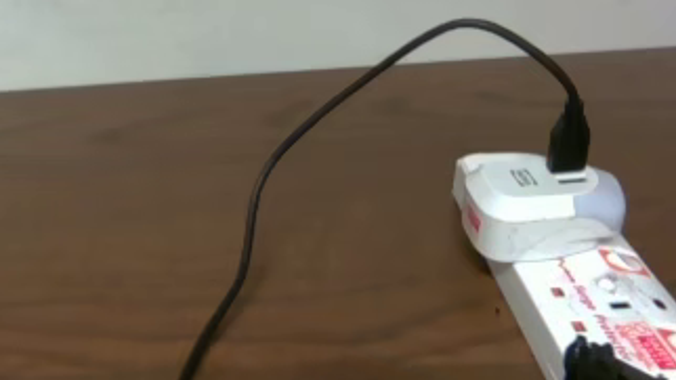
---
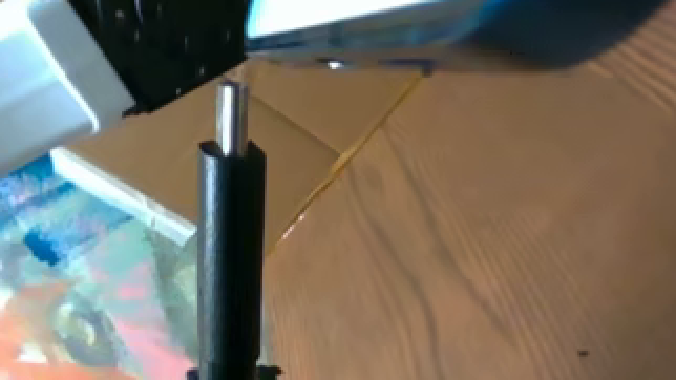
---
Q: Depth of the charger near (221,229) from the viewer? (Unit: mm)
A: 85 mm
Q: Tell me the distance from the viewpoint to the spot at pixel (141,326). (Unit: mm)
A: 1009 mm
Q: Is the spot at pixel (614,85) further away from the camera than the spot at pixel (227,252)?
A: Yes
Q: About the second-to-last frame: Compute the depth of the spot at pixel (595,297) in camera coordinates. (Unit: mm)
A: 331 mm
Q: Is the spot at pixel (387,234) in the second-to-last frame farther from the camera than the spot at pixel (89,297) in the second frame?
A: No
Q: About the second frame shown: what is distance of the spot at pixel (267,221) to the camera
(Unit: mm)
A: 953 mm
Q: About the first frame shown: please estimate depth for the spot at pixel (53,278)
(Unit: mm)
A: 370 mm
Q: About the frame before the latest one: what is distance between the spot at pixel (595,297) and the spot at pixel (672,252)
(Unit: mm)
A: 96 mm
